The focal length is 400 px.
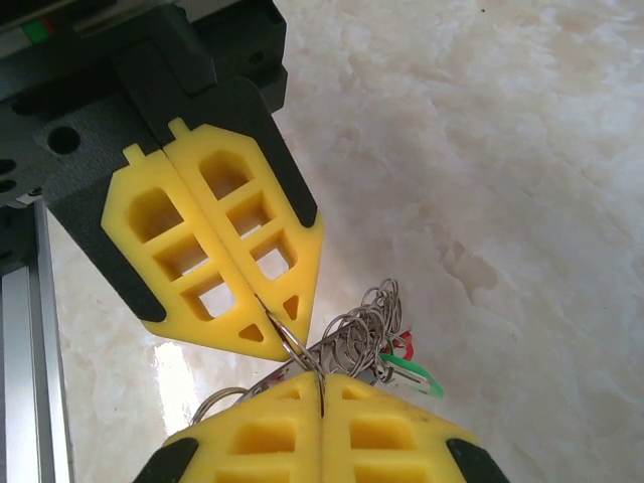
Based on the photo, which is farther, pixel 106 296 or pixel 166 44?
pixel 106 296

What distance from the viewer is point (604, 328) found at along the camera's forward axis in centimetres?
23.5

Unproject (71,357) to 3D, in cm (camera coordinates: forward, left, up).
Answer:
(27.1, 17.3, -7.7)

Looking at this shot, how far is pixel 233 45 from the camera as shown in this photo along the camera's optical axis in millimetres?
117

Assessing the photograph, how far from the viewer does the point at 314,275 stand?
4.28 inches

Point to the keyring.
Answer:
(302, 357)

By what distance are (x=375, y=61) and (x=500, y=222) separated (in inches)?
7.77

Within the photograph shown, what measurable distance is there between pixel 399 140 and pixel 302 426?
288mm

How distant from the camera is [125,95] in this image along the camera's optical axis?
90mm

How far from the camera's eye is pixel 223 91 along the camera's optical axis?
9.4cm

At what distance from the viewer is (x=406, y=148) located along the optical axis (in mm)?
317

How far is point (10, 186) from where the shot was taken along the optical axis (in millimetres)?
102

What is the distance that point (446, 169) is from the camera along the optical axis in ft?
0.99

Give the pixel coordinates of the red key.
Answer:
(408,345)

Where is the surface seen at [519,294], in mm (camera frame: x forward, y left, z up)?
(251, -126, -31)

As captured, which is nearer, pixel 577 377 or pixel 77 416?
pixel 577 377

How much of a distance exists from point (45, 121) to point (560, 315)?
269 millimetres

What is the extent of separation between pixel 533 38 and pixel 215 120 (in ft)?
1.24

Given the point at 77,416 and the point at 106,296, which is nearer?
the point at 77,416
